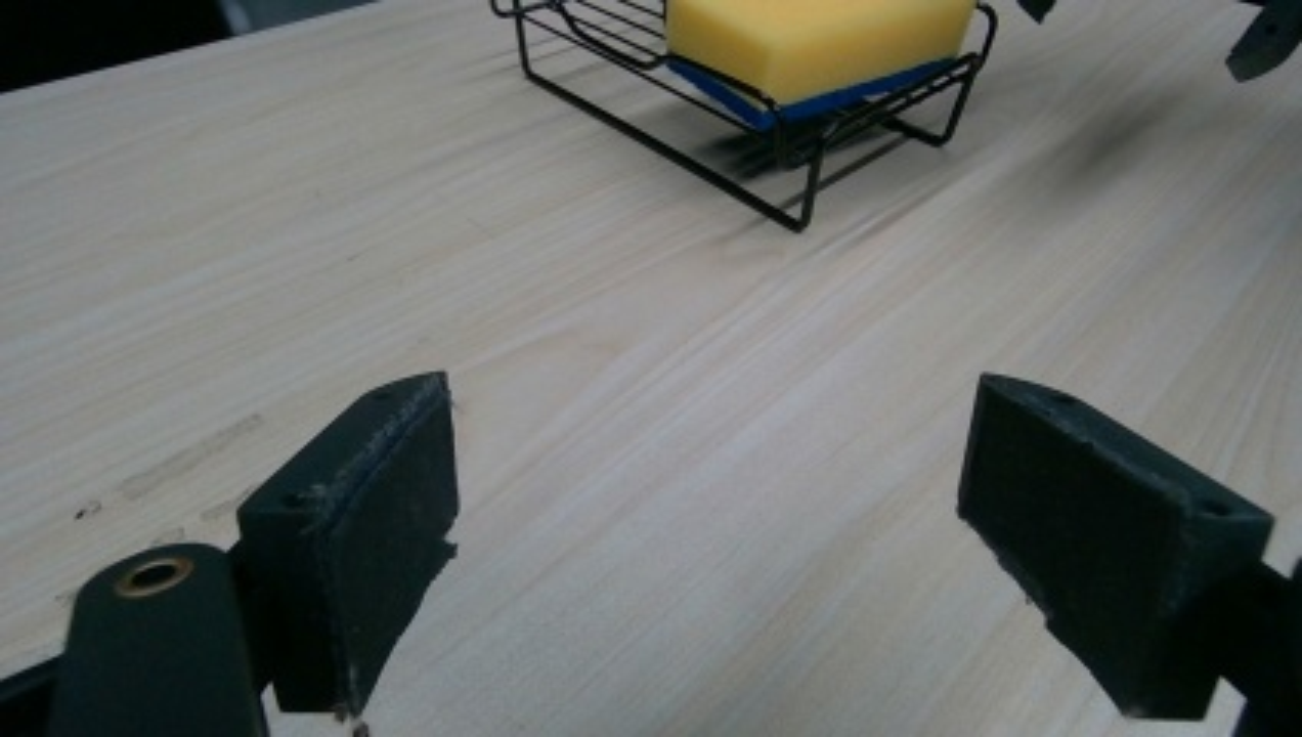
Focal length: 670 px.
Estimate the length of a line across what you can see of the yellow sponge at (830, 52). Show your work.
Actual size: about 12.5 cm
Edge pixels: (670, 52), (956, 52)
Size in the image = 956 - 670 = 286 px
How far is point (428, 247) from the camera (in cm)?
26.4
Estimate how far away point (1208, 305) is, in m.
0.241
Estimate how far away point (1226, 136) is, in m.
0.322
